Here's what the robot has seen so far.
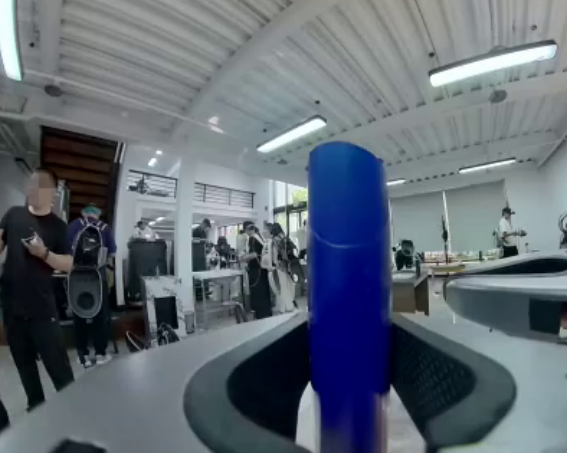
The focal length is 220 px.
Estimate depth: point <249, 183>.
~20.3 feet.

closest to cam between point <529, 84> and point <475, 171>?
Point <529, 84>.

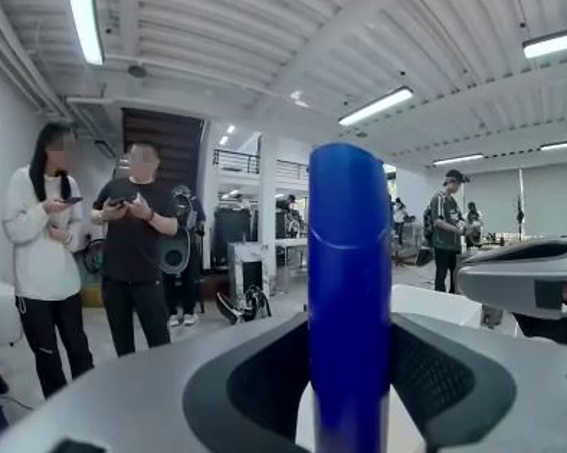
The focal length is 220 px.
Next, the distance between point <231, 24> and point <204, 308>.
~11.0 feet.

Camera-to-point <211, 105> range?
~10.2 feet.

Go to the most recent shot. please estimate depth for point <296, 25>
~5.2 feet.

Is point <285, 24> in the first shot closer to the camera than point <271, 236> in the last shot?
Yes.

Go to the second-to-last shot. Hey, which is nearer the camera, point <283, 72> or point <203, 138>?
Point <283, 72>.

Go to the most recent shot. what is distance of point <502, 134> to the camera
~8.7 feet.

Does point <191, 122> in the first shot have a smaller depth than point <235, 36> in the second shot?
No.

